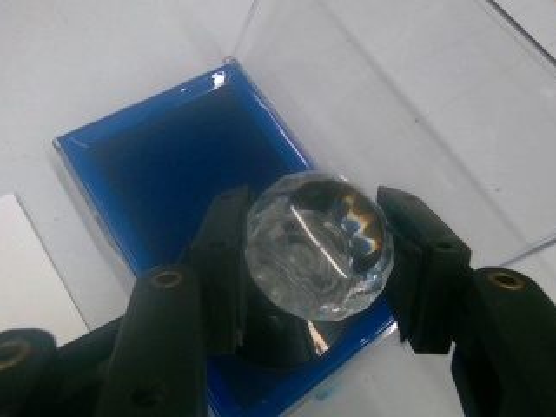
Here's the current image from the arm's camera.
Give me the depth of the spot at pixel (367, 346). Roughly is fine.
Approximately 138 mm.

Find the distance between the spot at pixel (367, 346) and the spot at pixel (400, 242). Roughly is fine.
I'd say 69 mm.

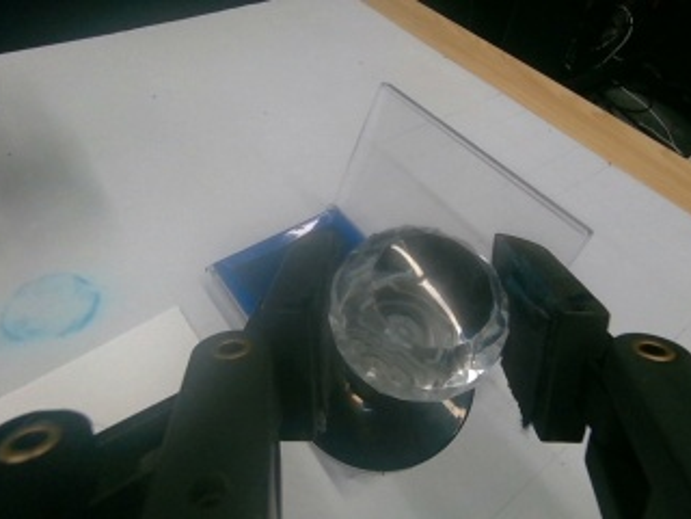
Give me the depth of the spot at pixel (616, 83). Roughly is fine.
Approximately 1737 mm.

Find the distance between the spot at pixel (89, 316) and the spot at pixel (145, 299). Roughly is fine.
I'd say 29 mm.

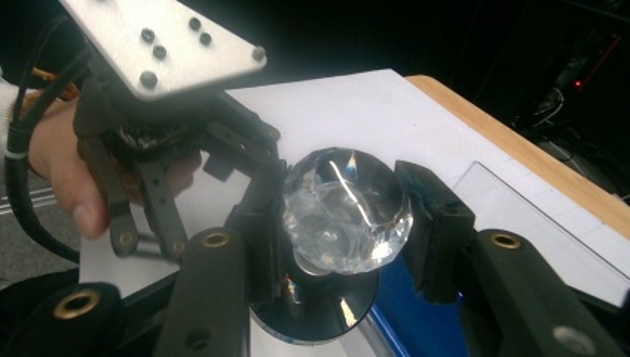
Give me the depth of the dark glossy disc @ (320, 313). Roughly is fine.
Approximately 98 mm.

Find the distance between the dark glossy disc @ (320, 313) and the spot at pixel (158, 235). Roughly is fine.
I'd say 95 mm.

